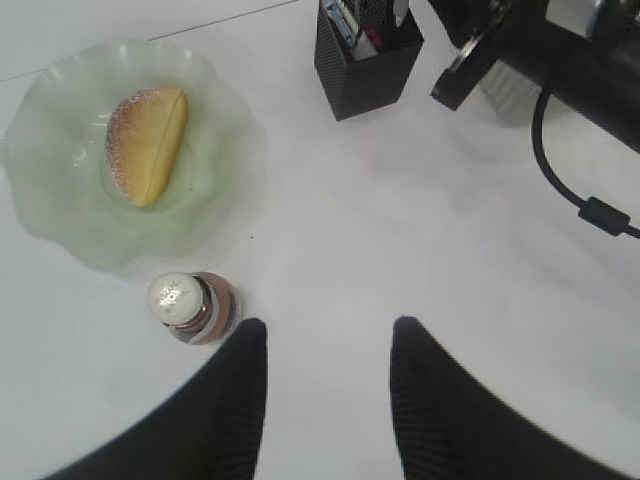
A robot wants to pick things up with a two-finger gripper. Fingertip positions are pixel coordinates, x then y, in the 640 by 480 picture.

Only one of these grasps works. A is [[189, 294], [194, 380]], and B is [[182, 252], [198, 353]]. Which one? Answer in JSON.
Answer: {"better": "B", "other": "finger_hits_object"}

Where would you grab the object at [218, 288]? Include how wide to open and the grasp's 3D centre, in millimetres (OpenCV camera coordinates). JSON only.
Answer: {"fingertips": [[171, 344], [210, 264]], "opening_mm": 58, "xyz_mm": [-87, 54, 332]}

